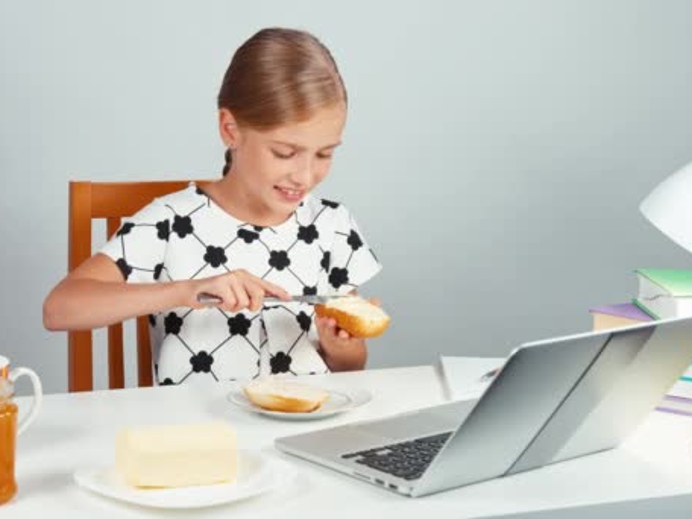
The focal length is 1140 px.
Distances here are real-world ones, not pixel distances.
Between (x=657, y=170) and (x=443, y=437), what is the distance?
5.90 feet

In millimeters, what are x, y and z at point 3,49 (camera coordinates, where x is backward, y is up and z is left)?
(-2308, 423, 688)

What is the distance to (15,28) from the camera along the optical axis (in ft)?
7.57

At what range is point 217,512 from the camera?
99 centimetres

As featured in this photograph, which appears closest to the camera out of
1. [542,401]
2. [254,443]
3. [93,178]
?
[542,401]

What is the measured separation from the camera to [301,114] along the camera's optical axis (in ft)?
5.54

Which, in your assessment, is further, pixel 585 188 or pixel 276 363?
pixel 585 188

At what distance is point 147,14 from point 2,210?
1.66 feet

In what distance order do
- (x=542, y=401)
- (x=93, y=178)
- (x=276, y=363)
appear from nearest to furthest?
(x=542, y=401)
(x=276, y=363)
(x=93, y=178)

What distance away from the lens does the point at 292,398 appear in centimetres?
127

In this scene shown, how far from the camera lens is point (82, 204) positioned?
177 centimetres

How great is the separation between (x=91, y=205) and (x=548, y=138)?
4.25 ft

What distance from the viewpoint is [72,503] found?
1.00 meters

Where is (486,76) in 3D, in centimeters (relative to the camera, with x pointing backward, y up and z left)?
(-266, 43, -33)

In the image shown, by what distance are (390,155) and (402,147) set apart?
0.03 metres

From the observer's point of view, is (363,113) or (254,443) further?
(363,113)

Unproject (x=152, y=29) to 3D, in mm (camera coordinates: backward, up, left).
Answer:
(-2403, 482, 405)

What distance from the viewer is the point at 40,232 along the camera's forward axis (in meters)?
2.40

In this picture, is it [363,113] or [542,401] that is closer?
[542,401]

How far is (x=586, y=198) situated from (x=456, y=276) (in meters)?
0.37

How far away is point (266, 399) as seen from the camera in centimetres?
128

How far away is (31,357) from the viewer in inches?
96.0

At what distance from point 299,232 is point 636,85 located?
1217 mm
